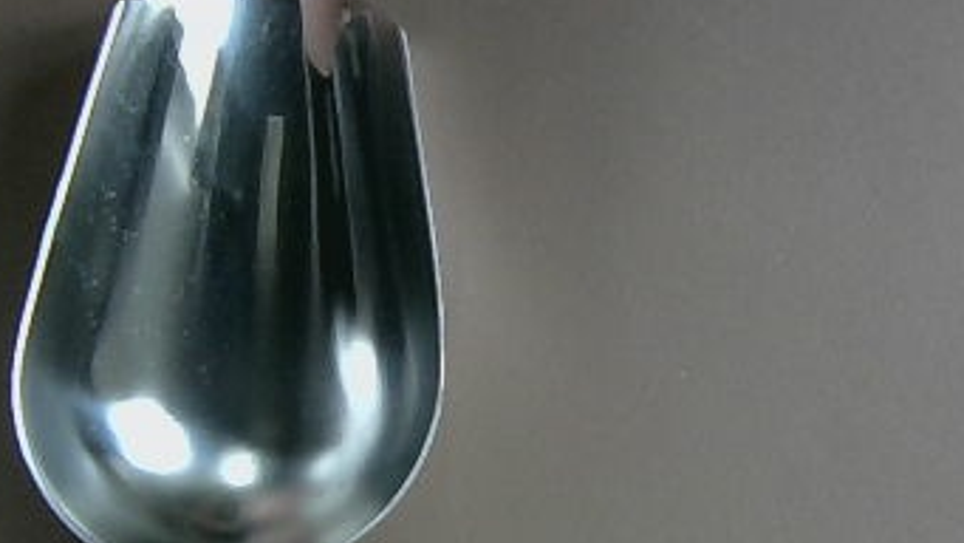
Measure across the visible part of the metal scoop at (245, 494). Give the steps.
Physical size ≈ 8.2 cm
Opposite edges: (15, 433), (370, 528)
Size in the image = sqrt((370 - 15)^2 + (528 - 433)^2) = 367 px
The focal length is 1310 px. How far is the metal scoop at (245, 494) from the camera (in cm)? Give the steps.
Depth = focal length * physical size / size in the image = 1310 * 8.2 / 367 = 29.3 cm
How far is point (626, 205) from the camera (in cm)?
34.2
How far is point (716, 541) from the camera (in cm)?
35.1
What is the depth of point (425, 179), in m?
0.34
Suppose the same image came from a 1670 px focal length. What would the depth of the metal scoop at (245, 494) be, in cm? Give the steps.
Depth = focal length * physical size / size in the image = 1670 * 8.2 / 367 = 37.3 cm
